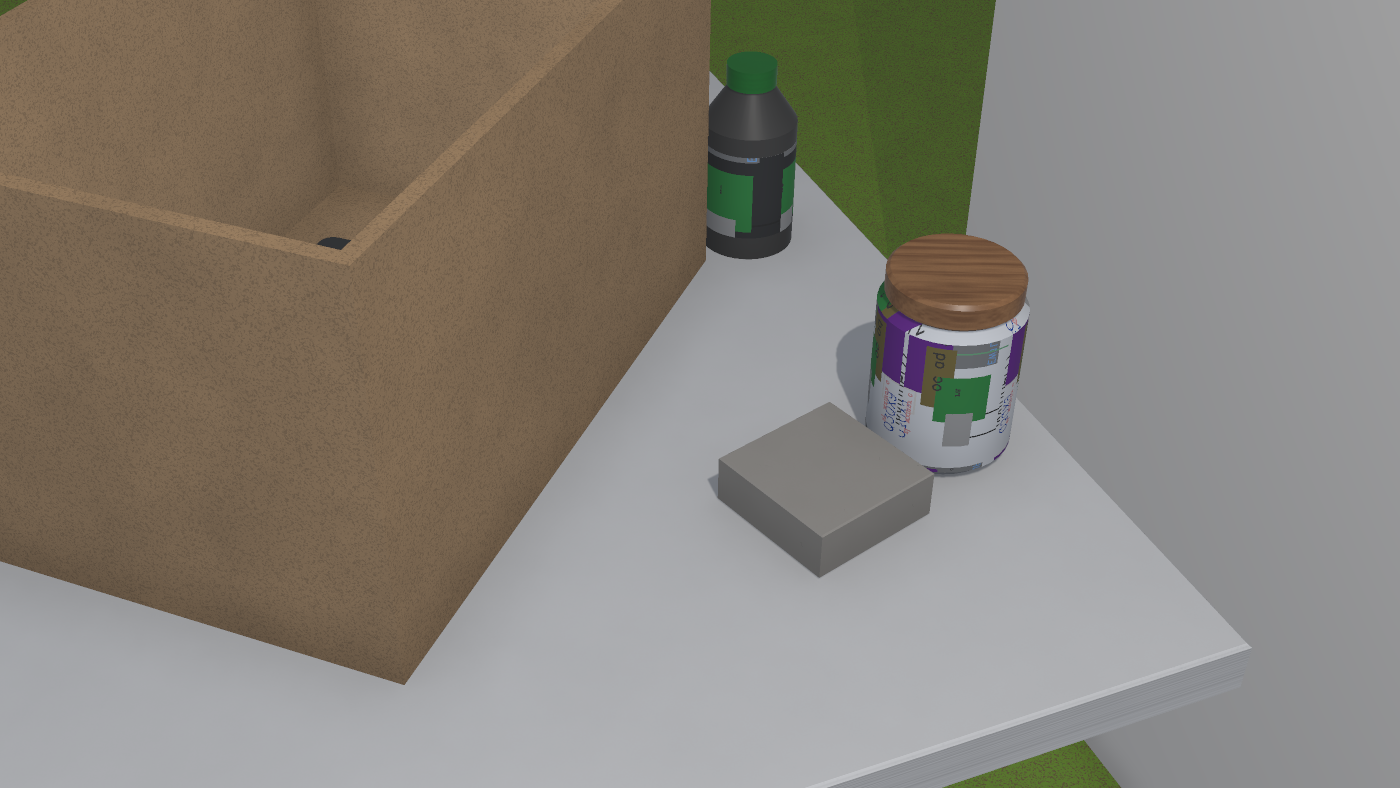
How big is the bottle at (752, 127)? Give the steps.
Real size ≈ 12.6 cm
Opposite edges: (750, 258), (754, 51)
Size in the image = sqrt((754 - 750)^2 + (258 - 51)^2) = 207 px
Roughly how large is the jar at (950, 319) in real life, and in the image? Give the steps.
Real size ≈ 12.0 cm
Opposite edges: (927, 468), (964, 235)
Size in the image = sqrt((964 - 927)^2 + (468 - 235)^2) = 236 px
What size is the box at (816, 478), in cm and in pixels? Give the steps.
Real size ≈ 8.2 cm
Opposite edges: (762, 436), (889, 536)
Size in the image = sqrt((889 - 762)^2 + (536 - 436)^2) = 162 px
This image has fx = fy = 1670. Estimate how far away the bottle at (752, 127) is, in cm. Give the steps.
Distance from the camera = focal length * real size / size in the image = 1670 * 12.6 / 207 = 101.7 cm
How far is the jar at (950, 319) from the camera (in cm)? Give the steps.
Distance from the camera = focal length * real size / size in the image = 1670 * 12.0 / 236 = 84.9 cm
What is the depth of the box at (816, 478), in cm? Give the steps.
Distance from the camera = focal length * real size / size in the image = 1670 * 8.2 / 162 = 84.5 cm
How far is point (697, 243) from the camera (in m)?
1.003
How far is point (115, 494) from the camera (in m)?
0.739
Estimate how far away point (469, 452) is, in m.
0.751
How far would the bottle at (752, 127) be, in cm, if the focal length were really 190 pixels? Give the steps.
Distance from the camera = focal length * real size / size in the image = 190 * 12.6 / 207 = 11.6 cm
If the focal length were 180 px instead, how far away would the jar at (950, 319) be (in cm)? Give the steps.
Distance from the camera = focal length * real size / size in the image = 180 * 12.0 / 236 = 9.2 cm
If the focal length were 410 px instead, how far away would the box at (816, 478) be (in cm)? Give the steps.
Distance from the camera = focal length * real size / size in the image = 410 * 8.2 / 162 = 20.8 cm
